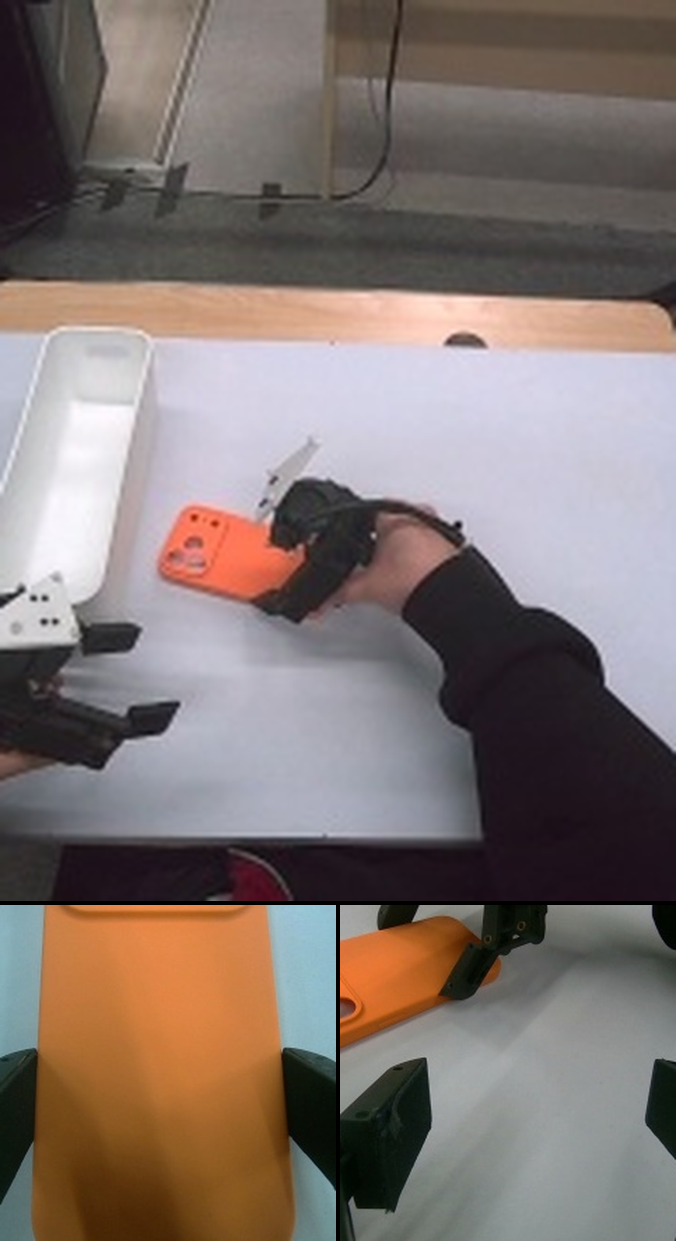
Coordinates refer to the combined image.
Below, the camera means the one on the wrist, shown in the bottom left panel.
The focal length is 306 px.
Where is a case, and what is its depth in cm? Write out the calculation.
Position in the image: (159, 1079)
Edge pixels: (38, 1073), (280, 1073)
Span in pixels = 280 − 38 = 242 px
Actual span ≈ 6.8 cm
Depth = focal length × actual span ÷ span in pixels = 306 × 6.8 ÷ 242 = 8.6 cm
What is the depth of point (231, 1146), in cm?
8.2
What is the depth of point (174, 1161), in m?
0.081
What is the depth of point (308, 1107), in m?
0.077
